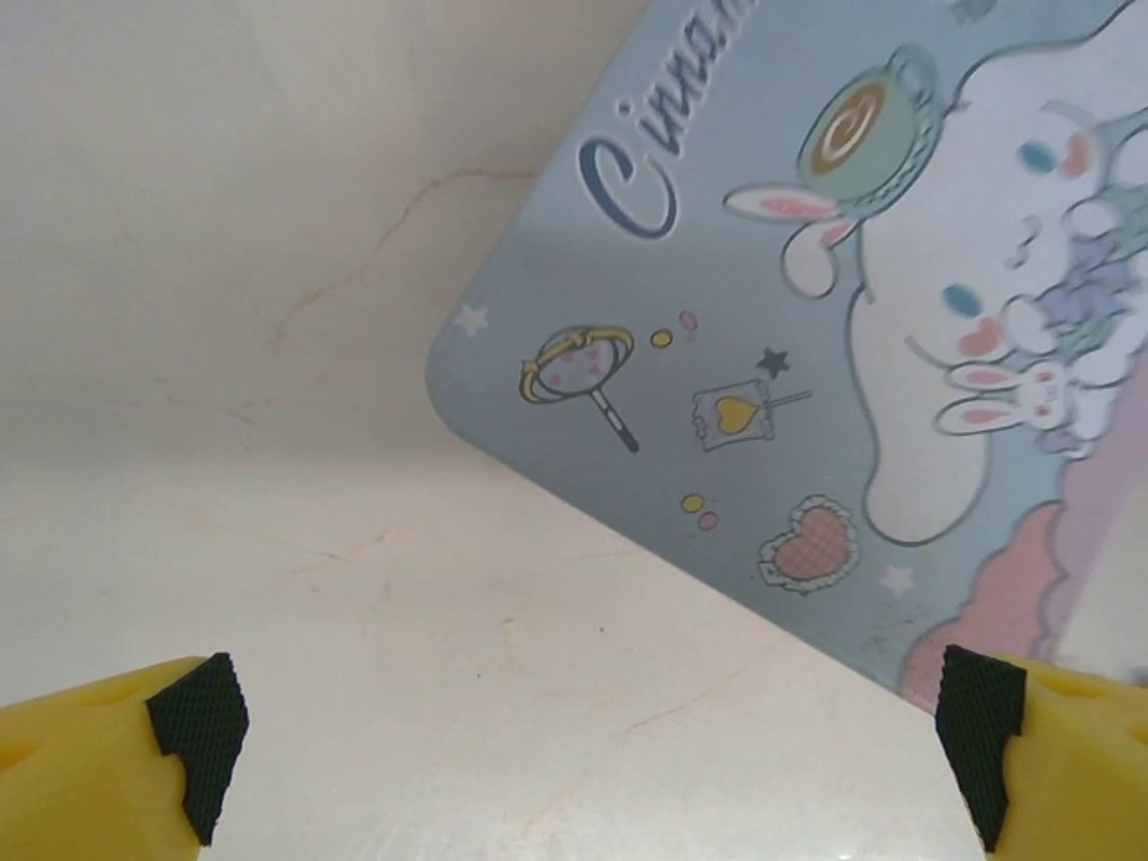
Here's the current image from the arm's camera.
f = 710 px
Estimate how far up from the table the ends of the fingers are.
about 106 millimeters
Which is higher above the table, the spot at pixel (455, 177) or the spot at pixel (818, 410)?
the spot at pixel (818, 410)
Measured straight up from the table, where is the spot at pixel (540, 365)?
about 76 millimeters
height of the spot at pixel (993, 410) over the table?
about 75 millimeters
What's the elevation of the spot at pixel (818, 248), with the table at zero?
about 76 millimeters
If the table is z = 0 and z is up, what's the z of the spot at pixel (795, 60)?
about 76 millimeters
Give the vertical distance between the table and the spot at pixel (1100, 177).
about 77 millimeters
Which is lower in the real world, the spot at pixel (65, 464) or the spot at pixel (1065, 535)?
the spot at pixel (65, 464)
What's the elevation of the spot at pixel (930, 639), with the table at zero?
about 75 millimeters
